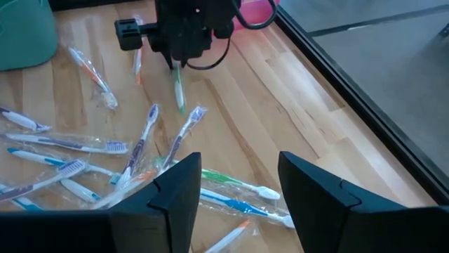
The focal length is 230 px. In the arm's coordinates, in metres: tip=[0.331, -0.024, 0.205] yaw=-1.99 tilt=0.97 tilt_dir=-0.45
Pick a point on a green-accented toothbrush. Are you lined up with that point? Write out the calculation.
Green-accented toothbrush: pixel (265, 192)
Where the gripper would land if lowered vertically: (223, 236)
Error right in the picture: about 0.058 m
Error up in the picture: about 0.055 m
Picture right, in the arm's axes = (cos(yaw), sin(yaw)) = (cos(-1.99), sin(-1.99)) = (-0.407, -0.913)
Picture up, in the arm's axes = (-sin(yaw), cos(yaw)) = (0.913, -0.407)
Move = error right * picture right + error up * picture up = 0.058 * (-0.407, -0.913) + 0.055 * (0.913, -0.407) = (0.027, -0.075) m
Target = tip + move = (0.331, -0.024) + (0.027, -0.075) = (0.358, -0.099) m
Distance to move = sqrt(0.027^2 + (-0.075)^2) = 0.080 m
Lined up (within 0.02 m)? 0.080 >= 0.02, so no
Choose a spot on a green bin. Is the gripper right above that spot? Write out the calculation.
Green bin: pixel (29, 37)
Where the gripper would land if lowered vertically: (223, 236)
Error right in the picture: about -0.316 m
Error up in the picture: about 0.273 m
Picture right, in the arm's axes = (cos(yaw), sin(yaw)) = (cos(-1.99), sin(-1.99)) = (-0.407, -0.913)
Picture up, in the arm's axes = (-sin(yaw), cos(yaw)) = (0.913, -0.407)
Move = error right * picture right + error up * picture up = -0.316 * (-0.407, -0.913) + 0.273 * (0.913, -0.407) = (0.378, 0.177) m
Target = tip + move = (0.331, -0.024) + (0.378, 0.177) = (0.709, 0.153) m
Distance to move = sqrt(0.378^2 + 0.177^2) = 0.417 m
Lined up (within 0.02 m)? 0.417 >= 0.02, so no
